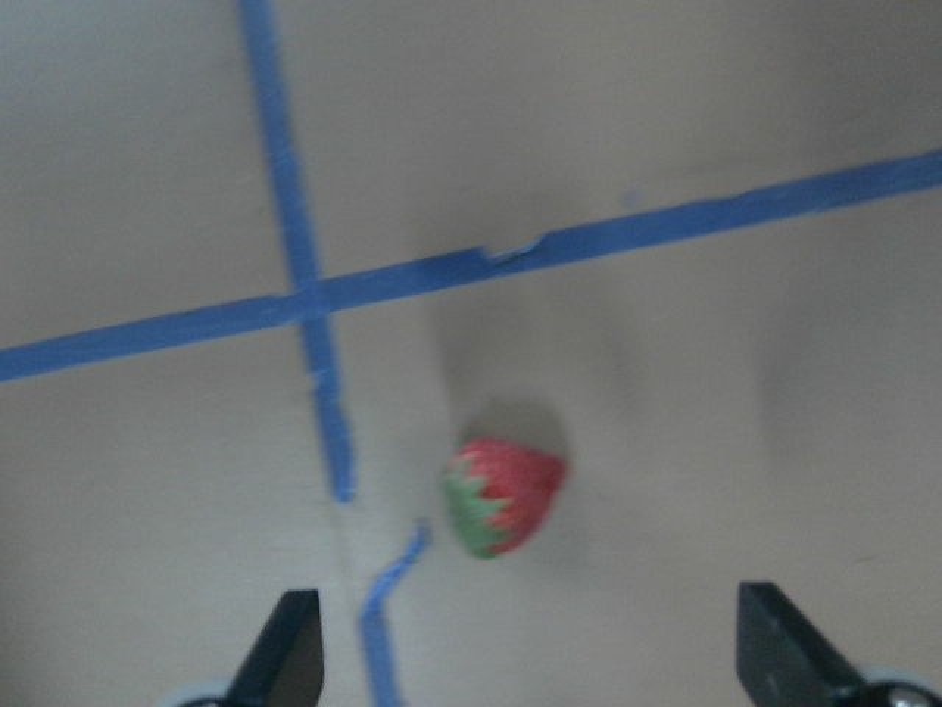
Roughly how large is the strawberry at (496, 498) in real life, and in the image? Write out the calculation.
Actual size ≈ 3.1 cm
Edges: (479, 555), (513, 444)
Size in the image = √((513 − 479)² + (555 − 444)²) = 116 px
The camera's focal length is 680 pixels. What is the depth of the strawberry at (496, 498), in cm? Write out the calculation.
Distance = focal length × actual size ÷ size in the image = 680 × 3.1 ÷ 116 = 18.2 cm
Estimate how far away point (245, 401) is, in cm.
21.1
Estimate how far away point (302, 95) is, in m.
0.198
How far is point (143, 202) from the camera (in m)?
0.205
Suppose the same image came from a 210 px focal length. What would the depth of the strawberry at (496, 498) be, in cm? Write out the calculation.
Distance = focal length × actual size ÷ size in the image = 210 × 3.1 ÷ 116 = 5.6 cm
